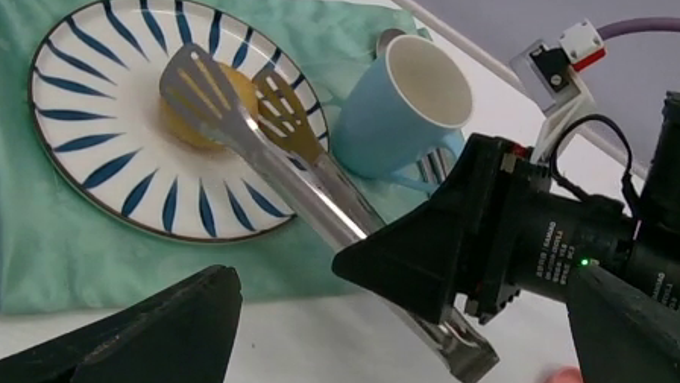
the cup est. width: 0.079m.
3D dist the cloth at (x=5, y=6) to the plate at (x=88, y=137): 0.103m.
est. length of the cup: 0.119m.
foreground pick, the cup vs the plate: The plate.
